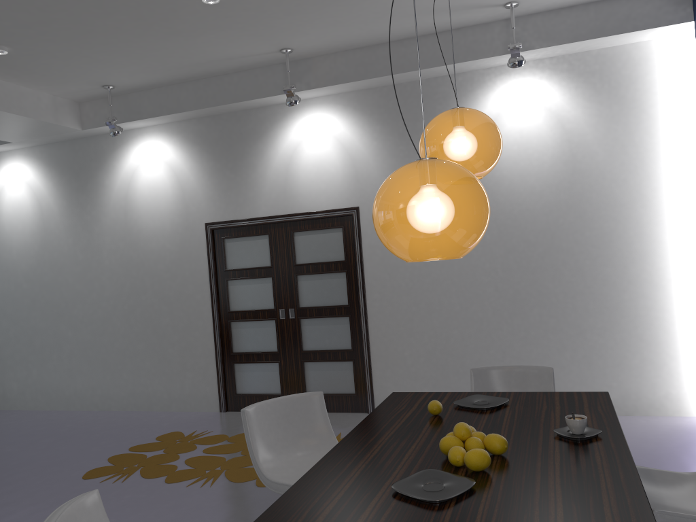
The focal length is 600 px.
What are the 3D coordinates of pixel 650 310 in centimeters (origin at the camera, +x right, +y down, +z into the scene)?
(259, 43, 516)

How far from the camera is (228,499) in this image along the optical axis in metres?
4.06

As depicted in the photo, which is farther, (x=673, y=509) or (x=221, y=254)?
(x=221, y=254)

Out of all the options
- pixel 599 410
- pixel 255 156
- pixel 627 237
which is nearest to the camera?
pixel 599 410

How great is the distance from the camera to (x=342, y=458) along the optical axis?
2.33 meters

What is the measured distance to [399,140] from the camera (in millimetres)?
5824

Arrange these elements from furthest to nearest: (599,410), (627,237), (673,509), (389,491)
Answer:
(627,237), (599,410), (673,509), (389,491)

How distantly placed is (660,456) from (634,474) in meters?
2.69

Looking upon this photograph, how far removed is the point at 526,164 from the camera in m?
5.45

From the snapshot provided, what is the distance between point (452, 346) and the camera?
572 cm

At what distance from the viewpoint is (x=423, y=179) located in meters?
1.71

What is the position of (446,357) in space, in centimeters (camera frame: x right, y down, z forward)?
(94, 92, 574)

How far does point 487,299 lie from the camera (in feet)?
18.4

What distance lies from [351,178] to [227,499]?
3.21m

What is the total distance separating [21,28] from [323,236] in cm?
312

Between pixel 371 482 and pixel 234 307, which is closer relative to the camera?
pixel 371 482

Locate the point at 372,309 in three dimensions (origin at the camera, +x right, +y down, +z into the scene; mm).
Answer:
(245, 481, 5960)

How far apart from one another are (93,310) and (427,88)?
4548 millimetres

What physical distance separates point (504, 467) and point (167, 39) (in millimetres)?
4413

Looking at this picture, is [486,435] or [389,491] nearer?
[389,491]

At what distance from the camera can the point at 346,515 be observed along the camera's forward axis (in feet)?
5.94

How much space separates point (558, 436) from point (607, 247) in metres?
3.29

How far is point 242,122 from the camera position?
636cm
